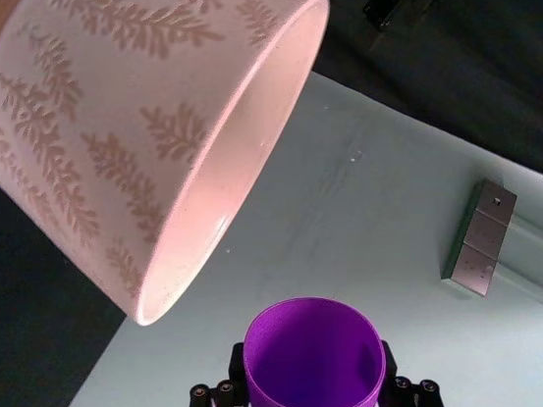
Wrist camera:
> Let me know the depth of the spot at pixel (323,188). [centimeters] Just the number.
84.8
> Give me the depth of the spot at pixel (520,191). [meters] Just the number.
0.915
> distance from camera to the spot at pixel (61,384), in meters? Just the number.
0.360
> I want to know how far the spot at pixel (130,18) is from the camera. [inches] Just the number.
3.8
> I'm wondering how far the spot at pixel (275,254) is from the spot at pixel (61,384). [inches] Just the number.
18.9
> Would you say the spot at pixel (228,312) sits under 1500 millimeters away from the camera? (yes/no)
Yes.
